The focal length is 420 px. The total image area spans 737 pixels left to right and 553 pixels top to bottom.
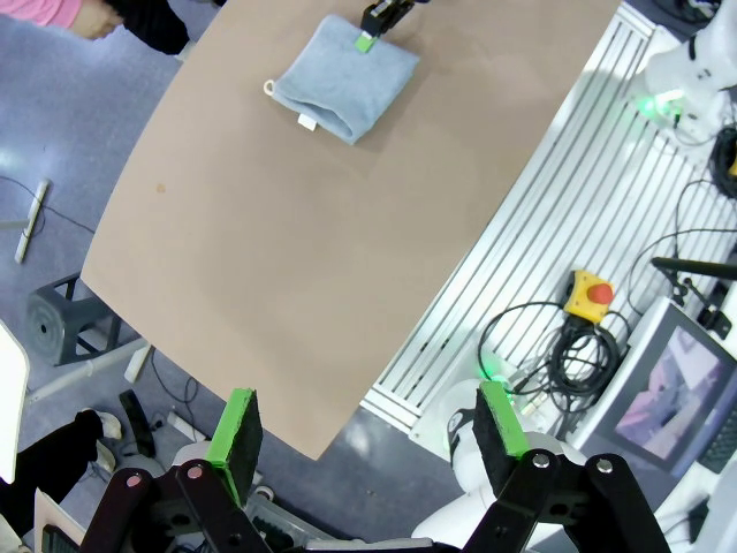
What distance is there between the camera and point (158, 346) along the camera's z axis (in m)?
0.709

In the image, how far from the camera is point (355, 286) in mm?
652

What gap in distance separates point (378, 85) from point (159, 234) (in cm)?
45.1

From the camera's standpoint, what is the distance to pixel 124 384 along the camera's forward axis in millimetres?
1725

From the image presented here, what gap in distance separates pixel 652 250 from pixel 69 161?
7.579 ft

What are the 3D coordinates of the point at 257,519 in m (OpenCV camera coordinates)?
(-0.485, 1.032, 1.599)

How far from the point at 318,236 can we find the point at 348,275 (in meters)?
0.077

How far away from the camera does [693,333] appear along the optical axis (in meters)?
0.668

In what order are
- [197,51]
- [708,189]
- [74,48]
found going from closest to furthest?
[197,51] < [708,189] < [74,48]

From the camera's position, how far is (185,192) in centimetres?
66.3

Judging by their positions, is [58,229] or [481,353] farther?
[58,229]

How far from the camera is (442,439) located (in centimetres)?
79.3

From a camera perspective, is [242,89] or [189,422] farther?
[189,422]

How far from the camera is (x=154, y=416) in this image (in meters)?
1.722

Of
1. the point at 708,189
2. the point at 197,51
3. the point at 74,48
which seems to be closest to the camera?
the point at 197,51

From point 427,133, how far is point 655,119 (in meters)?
0.514

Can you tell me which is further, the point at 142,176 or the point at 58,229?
the point at 58,229

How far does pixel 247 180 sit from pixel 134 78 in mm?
1461

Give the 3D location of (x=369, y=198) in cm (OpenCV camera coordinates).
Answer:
(0.2, -13.1, 63.2)

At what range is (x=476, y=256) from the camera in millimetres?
759

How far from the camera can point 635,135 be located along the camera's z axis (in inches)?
27.11

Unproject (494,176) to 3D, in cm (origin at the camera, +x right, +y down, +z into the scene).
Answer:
(19.4, -16.4, 60.5)

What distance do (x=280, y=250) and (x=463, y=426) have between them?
407 mm
